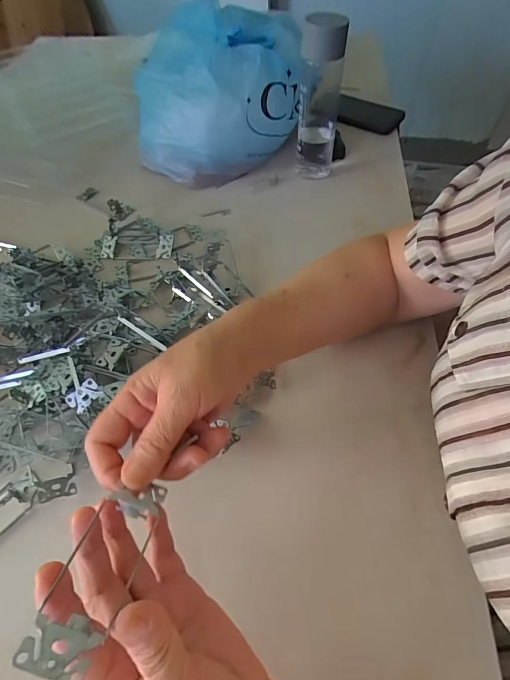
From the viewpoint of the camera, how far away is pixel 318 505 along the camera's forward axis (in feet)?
1.165

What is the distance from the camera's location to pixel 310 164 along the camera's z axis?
611 millimetres

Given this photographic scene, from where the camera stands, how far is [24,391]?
0.394 m

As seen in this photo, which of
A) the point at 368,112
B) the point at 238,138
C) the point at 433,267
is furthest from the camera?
the point at 368,112

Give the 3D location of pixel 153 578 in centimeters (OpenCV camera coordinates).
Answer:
(-7.0, 16.5, 26.3)

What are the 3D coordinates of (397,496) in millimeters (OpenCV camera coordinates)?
(131, 144, 350)

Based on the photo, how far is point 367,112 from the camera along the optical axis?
0.678m

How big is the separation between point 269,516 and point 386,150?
23.89 inches

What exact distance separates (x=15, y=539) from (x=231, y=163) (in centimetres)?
56.3

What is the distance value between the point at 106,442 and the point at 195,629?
0.443 feet

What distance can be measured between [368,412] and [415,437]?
0.160ft

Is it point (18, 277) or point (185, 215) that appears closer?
point (18, 277)

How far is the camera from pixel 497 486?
0.240 meters

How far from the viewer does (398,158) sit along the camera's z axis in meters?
0.632

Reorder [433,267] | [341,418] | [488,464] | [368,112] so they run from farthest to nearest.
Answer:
1. [368,112]
2. [341,418]
3. [433,267]
4. [488,464]

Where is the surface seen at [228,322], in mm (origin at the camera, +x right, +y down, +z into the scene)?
(-20, -13, 294)

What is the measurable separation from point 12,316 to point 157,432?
29.4cm

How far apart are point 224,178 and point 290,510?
1.676 feet

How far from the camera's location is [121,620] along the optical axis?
19.1 centimetres

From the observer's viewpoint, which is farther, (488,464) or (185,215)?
(185,215)

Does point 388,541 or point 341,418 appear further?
point 341,418

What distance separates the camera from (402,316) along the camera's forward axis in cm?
42.8

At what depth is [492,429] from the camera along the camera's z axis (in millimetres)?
254
